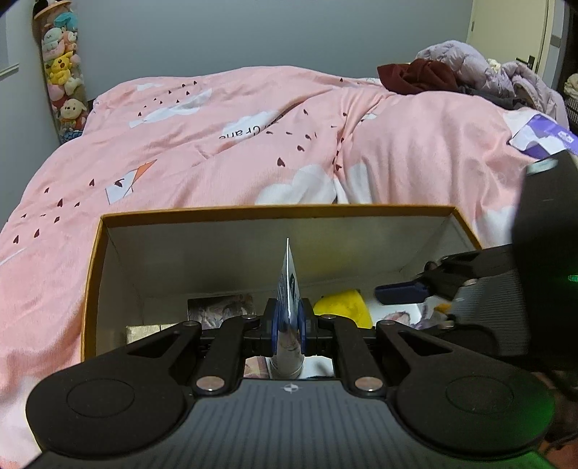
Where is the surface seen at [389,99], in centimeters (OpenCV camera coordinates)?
(21.4, -30.6, 49.9)

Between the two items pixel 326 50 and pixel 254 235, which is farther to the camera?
pixel 326 50

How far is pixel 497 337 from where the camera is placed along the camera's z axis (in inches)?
3.46

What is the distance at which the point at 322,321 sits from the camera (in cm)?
10.6

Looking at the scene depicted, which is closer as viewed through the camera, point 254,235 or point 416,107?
point 254,235

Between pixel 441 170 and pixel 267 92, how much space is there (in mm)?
433

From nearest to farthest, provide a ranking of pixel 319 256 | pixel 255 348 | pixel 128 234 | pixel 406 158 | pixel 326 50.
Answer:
pixel 255 348
pixel 128 234
pixel 319 256
pixel 406 158
pixel 326 50

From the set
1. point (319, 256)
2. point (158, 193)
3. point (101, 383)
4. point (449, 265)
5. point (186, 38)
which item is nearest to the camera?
point (101, 383)

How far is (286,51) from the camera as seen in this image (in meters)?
1.473

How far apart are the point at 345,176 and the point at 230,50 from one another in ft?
5.162

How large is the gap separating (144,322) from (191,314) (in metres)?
0.048

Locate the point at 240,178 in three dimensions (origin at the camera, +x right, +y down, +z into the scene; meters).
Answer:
(-0.056, -0.069, 0.288)

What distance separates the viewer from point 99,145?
0.429 meters

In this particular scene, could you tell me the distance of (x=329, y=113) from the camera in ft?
1.557

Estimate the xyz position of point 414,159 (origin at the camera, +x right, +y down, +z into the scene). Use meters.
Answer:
(0.150, -0.098, 0.291)

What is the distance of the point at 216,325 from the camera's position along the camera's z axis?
20.1 cm

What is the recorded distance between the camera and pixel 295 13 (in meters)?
1.282

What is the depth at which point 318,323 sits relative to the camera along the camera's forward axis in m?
0.106

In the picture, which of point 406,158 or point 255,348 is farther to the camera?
point 406,158

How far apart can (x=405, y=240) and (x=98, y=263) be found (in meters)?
0.251

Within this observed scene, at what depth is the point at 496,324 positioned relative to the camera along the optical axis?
96 millimetres

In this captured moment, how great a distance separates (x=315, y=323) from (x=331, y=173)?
1.013 feet

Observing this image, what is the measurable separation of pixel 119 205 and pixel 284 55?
1.727 metres
